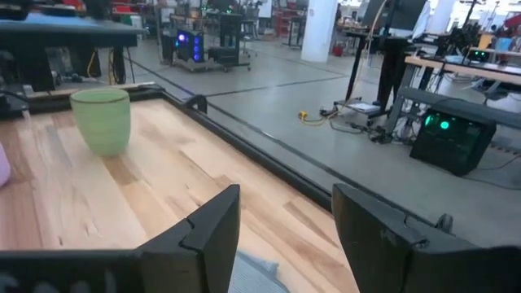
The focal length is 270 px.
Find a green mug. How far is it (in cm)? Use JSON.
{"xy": [100, 105], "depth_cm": 41.8}
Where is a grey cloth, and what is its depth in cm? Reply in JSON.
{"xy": [254, 273], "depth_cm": 26.9}
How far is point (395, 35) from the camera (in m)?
2.70
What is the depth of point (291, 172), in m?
0.46
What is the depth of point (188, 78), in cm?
423.7
